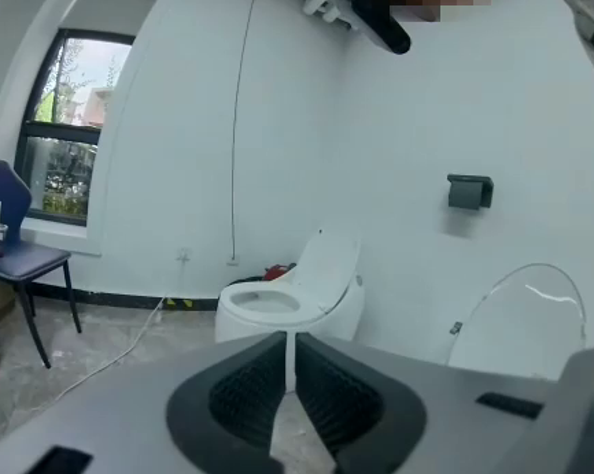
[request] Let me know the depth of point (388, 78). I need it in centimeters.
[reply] Depth: 110.8 cm.
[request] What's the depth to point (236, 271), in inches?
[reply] About 55.7 in.
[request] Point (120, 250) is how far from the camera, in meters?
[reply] It's 1.005 m away.
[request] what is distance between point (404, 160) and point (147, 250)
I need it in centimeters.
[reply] Looks like 158.3 cm.
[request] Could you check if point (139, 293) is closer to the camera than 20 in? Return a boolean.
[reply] false
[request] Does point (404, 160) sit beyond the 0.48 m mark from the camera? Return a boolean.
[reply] true
